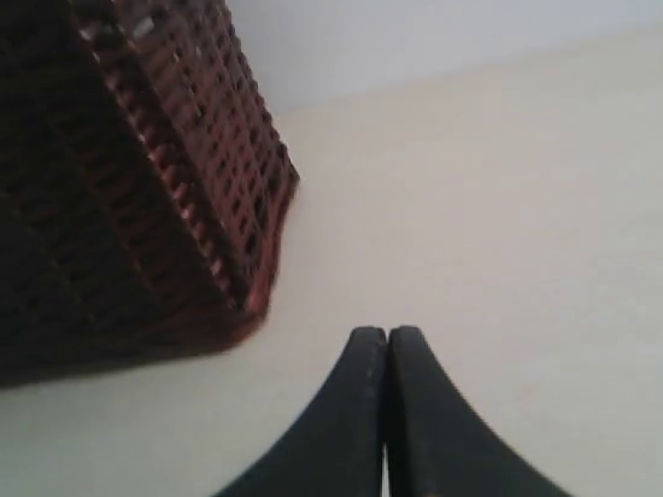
**Along the gripper's forward direction, how far do the fingertips have left to the basket located at <148, 176> (cm)? Reply in plain English.**
The remaining forward travel before the fingers are even with the basket located at <148, 176> is 21.0 cm.

**Relative to where the hand is now, is the basket located at <148, 176> left or right? Reply in plain English.**
Measured against the claw, the basket located at <148, 176> lies left.

